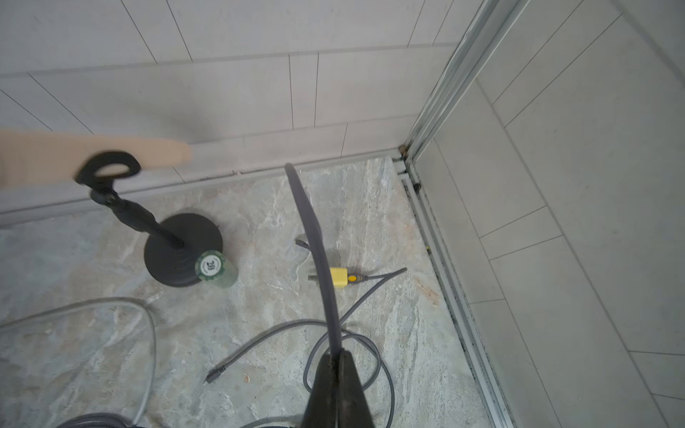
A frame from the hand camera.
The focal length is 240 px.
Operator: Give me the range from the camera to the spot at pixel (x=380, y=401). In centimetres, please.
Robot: 35.9
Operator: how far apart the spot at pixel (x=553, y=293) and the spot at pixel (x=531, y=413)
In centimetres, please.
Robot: 19.9
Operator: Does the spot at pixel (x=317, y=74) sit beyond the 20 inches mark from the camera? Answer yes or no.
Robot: No.
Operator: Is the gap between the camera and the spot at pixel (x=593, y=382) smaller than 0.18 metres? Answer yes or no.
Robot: No.
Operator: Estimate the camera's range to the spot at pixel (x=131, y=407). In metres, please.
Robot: 0.325
